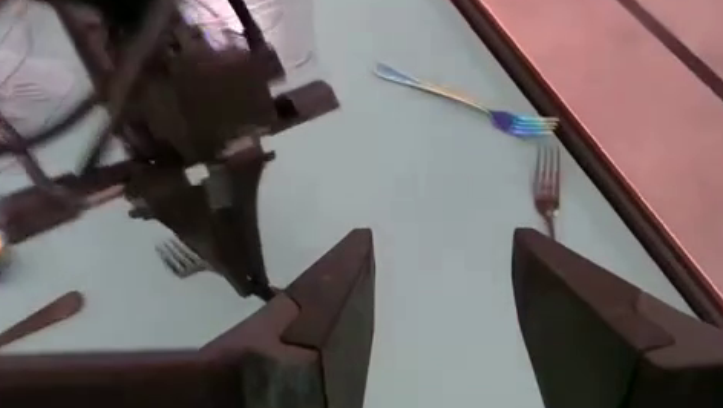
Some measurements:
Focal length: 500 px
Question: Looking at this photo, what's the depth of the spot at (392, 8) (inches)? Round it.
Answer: The depth is 23in.

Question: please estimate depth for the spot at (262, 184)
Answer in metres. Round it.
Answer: Depth: 0.48m.

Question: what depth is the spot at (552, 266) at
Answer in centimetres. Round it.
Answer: It's roughly 8cm from the lens.

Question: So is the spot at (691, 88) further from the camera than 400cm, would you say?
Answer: Nope

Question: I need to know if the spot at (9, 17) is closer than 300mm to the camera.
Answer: Nope

